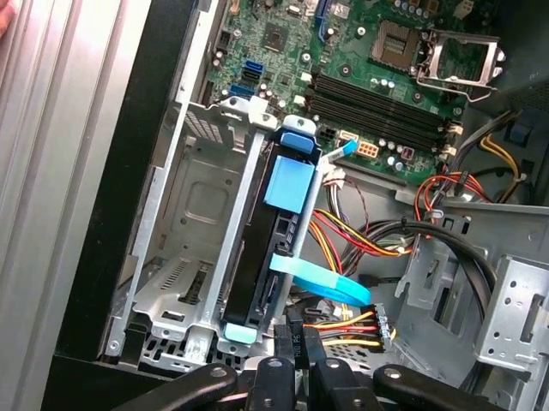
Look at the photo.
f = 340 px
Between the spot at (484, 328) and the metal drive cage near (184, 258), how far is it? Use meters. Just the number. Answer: 0.244
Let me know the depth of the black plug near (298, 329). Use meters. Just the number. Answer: 0.154
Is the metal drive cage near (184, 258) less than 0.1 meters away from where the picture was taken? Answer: No
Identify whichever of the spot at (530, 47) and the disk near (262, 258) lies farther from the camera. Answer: spot at (530, 47)
